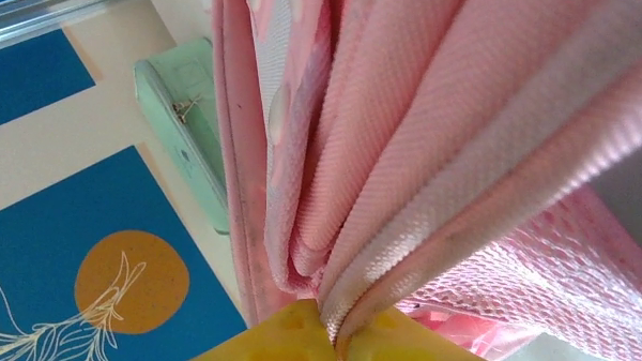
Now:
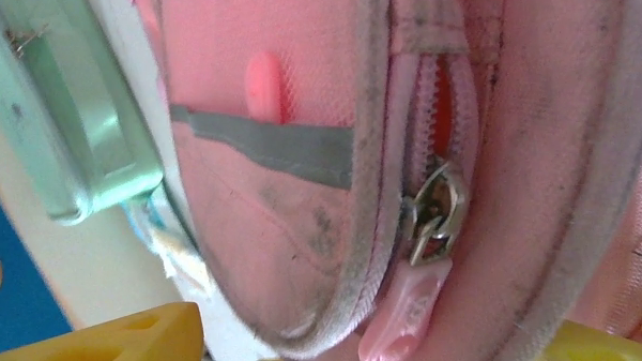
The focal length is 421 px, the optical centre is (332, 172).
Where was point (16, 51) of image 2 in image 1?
[180, 119]
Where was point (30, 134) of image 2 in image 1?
[196, 173]
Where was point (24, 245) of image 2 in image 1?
[200, 253]
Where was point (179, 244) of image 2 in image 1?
hidden
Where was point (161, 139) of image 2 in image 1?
hidden
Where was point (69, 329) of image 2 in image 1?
[238, 317]
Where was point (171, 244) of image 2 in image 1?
hidden
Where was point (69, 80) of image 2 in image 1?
[218, 135]
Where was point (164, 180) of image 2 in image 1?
hidden
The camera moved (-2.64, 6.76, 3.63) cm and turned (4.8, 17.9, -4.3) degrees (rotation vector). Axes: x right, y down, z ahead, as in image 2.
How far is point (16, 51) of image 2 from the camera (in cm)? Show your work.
Match in image 1: (180, 119)
Lens distortion: small
With the camera's turn undone = (180, 119) rotated by (-4.8, -17.9, 4.3) degrees = (13, 130)
Disparity in y = 130 - 51 = 79 px
Pixels from centre = 130 - 172 = -42 px
Depth = (focal length * move down - pixels from centre * move ahead) / disparity = (421 * 6.76 - (-42) * 3.63) / 79 = (2845.96 - (-152.46)) / 79 = 2998.42 / 79 = 38.0 cm
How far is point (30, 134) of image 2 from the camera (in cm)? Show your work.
Match in image 1: (196, 173)
Lens distortion: small
With the camera's turn undone = (196, 173) rotated by (-4.8, -17.9, 4.3) degrees = (27, 194)
Disparity in y = 194 - 134 = 60 px
Pixels from centre = 194 - 172 = 22 px
Depth = (focal length * move down - pixels from centre * move ahead) / disparity = (421 * 6.76 - 22 * 3.63) / 60 = (2845.96 - 79.86) / 60 = 2766.1 / 60 = 46.1 cm
